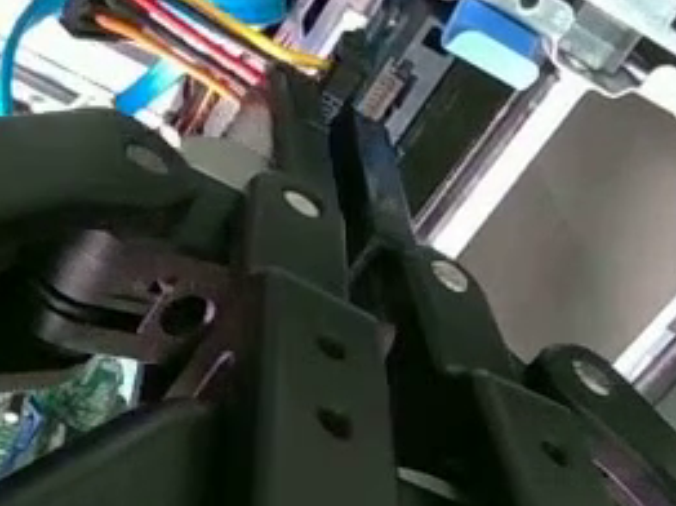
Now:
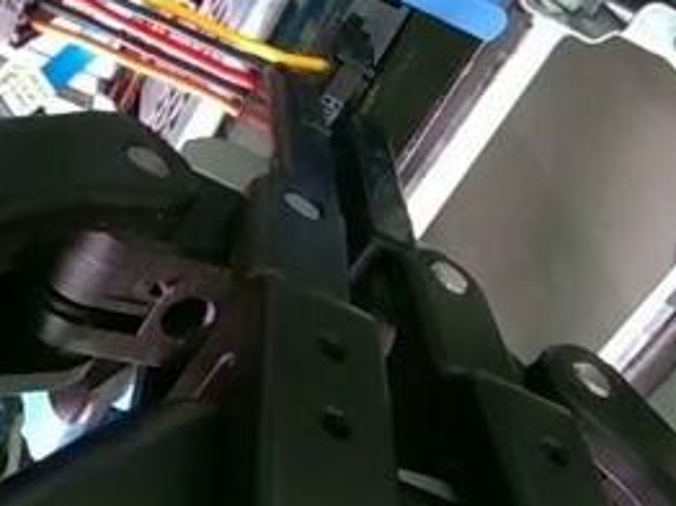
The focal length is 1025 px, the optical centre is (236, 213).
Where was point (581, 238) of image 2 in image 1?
[596, 278]
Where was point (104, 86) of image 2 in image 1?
[173, 116]
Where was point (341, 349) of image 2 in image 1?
on the gripper
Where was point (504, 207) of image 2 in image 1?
[526, 250]
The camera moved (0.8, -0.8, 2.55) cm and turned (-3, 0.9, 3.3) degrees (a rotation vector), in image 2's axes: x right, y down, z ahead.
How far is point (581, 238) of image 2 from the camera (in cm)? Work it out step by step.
Match in image 1: (596, 278)
Lens distortion: small
Without the rotation = (596, 278) rotated by (3, -0.9, -3.3) degrees = (579, 204)
Parallax in y = 204 - 238 = -34 px
Pixels from centre = 204 - 213 = -9 px
Depth = (focal length · move down - pixels from centre · move ahead) / parallax = (1025 · (-0.8) - (-9) · 2.55) / (-34) = (-820 - (-22.95)) / (-34) = -797.05 / (-34) = 23.4 cm
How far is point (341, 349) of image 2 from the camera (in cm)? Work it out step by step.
Match in image 1: it moves with the camera, so can't triangulate
Depth by eye ≈ 9.3 cm
